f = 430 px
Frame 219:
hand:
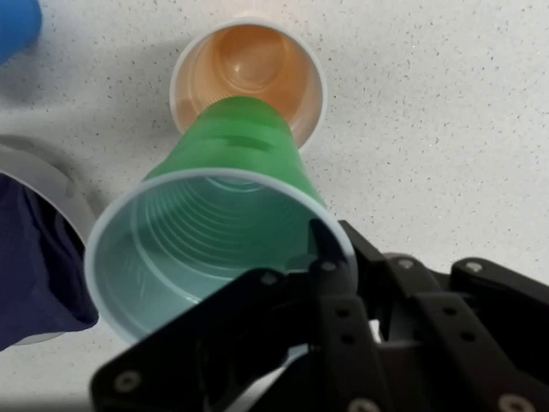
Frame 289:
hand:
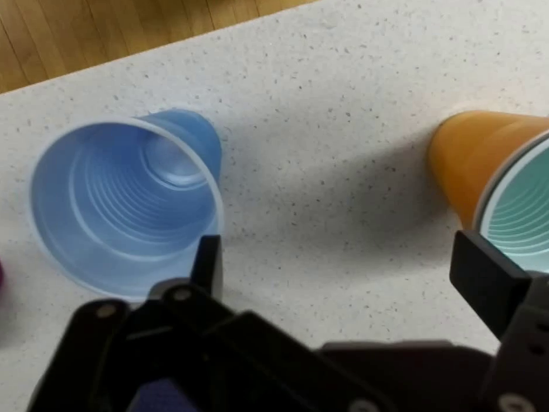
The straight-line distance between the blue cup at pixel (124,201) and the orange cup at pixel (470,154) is twenty centimetres.
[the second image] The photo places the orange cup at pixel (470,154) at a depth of twenty-three centimetres.
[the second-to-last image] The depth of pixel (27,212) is thirty-six centimetres.
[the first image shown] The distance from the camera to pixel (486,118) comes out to thirty-eight centimetres.
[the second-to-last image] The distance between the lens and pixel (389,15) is thirty-four centimetres.
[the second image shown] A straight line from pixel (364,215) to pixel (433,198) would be five centimetres long.
